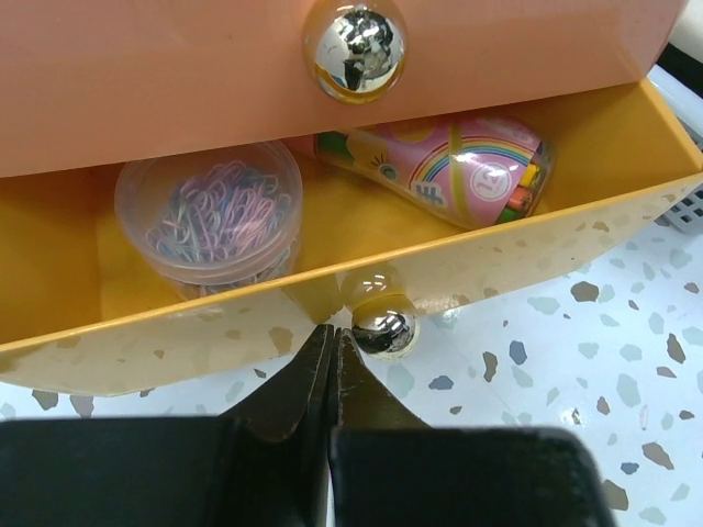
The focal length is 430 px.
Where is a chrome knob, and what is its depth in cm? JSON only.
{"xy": [355, 44], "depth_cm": 8.3}
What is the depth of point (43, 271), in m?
0.146
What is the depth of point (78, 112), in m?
0.094
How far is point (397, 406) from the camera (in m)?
0.082
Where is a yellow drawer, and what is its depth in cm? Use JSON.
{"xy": [118, 340], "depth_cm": 11.4}
